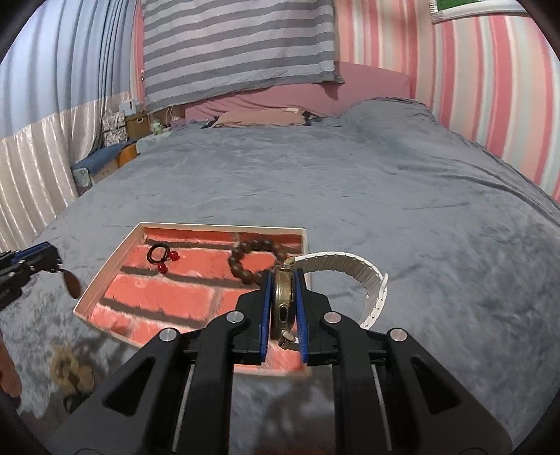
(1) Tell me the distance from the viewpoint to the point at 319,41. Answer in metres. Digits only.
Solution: 1.213
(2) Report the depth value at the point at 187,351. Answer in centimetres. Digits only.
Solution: 5.9
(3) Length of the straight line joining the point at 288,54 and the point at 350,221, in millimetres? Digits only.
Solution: 1602
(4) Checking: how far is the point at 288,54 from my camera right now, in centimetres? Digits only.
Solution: 132.8
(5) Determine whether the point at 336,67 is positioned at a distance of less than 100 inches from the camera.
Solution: yes
